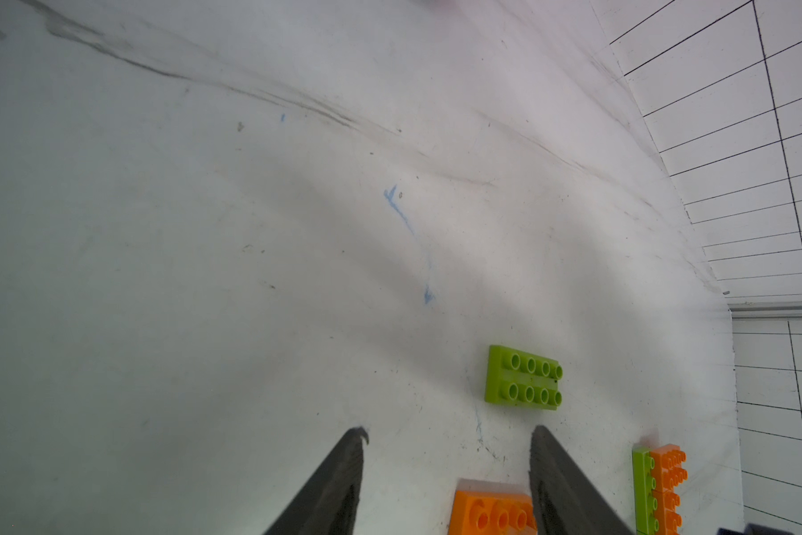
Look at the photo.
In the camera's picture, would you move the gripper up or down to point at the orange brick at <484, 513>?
Down.

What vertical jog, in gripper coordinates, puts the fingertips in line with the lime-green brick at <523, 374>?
Down: 5.5 centimetres.

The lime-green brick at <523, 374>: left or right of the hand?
Right.

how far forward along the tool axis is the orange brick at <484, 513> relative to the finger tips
2.3 centimetres.

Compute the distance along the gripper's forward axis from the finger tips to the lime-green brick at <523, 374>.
8.0 centimetres.

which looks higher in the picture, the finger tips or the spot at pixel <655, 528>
The finger tips.

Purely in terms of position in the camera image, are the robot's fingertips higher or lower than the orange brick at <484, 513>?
Higher.

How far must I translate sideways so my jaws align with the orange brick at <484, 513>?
Right: 2.8 centimetres.

